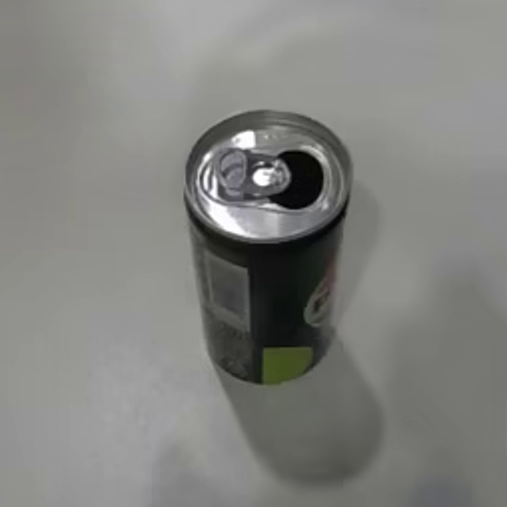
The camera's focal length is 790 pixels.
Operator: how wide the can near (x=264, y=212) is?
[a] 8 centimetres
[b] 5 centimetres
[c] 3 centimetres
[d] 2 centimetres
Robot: b
